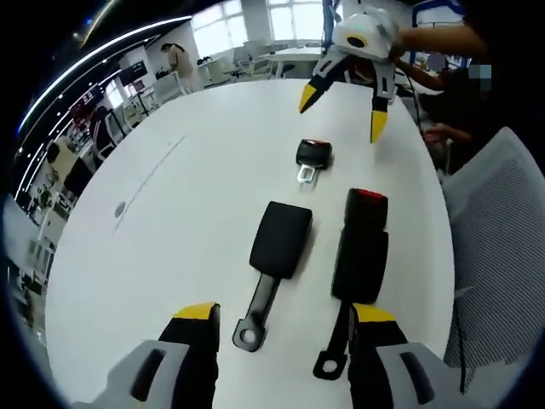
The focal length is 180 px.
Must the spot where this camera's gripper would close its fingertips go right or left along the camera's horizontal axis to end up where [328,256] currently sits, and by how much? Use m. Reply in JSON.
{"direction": "right", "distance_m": 0.049}

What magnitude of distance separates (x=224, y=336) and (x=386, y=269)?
193mm

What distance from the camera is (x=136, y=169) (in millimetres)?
342

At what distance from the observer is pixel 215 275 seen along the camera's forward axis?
0.192 meters

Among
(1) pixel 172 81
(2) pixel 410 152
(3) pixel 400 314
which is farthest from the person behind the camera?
(1) pixel 172 81

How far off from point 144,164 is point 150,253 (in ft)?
0.912

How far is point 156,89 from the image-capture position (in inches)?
79.57

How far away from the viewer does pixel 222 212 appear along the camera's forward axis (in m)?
0.238

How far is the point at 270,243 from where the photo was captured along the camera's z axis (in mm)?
177

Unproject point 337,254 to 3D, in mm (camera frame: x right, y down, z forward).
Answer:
(60, 39, 181)

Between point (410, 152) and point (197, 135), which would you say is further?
point (197, 135)

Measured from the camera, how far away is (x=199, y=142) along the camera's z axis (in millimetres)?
345

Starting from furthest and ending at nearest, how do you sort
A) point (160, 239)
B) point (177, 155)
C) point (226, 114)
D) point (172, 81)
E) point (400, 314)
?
point (172, 81), point (226, 114), point (177, 155), point (160, 239), point (400, 314)

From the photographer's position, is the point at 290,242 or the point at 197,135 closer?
the point at 290,242

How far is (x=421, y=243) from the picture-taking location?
0.183 m

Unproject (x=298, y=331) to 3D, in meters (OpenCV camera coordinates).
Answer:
(0.018, 0.113, 0.154)

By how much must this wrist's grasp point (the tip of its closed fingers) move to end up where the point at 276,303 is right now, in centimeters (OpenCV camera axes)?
(-0.8, 3.0, 5.6)

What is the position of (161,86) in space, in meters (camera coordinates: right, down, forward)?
(-2.157, -2.370, 2.054)

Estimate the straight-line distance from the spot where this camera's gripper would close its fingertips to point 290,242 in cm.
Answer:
7.0

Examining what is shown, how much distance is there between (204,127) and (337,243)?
16.07 inches

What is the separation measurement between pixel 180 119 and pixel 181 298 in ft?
1.777

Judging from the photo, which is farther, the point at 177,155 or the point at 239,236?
the point at 177,155

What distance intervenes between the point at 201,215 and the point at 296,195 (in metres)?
0.137

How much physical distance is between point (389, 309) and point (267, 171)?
0.248m

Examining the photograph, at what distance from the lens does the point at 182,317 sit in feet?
0.245

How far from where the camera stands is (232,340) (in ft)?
0.488

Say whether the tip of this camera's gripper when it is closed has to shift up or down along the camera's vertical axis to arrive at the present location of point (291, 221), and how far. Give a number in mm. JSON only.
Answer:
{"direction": "up", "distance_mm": 54}
